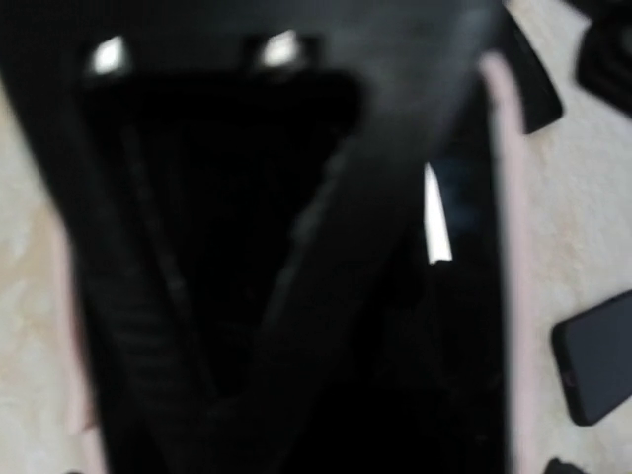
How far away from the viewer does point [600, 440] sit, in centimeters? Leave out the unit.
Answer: 32.5
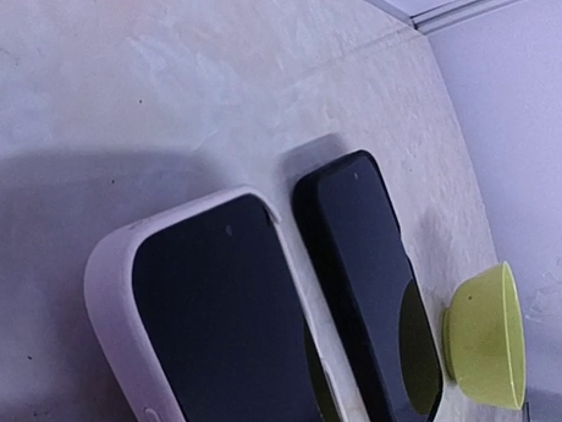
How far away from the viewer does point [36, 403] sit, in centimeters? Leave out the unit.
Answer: 7.2
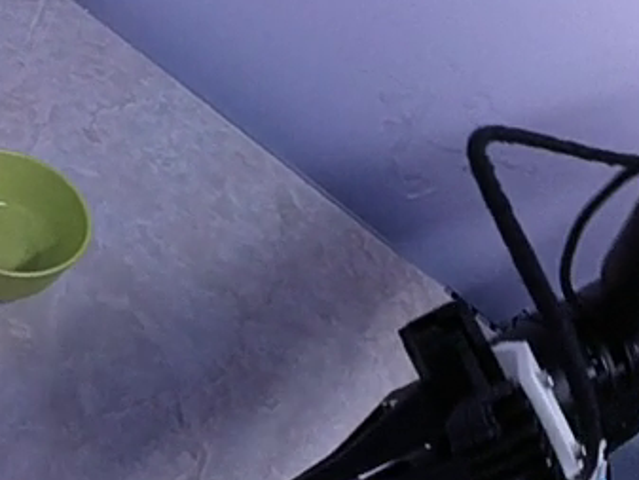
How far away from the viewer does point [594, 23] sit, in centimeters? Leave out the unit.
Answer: 63.1
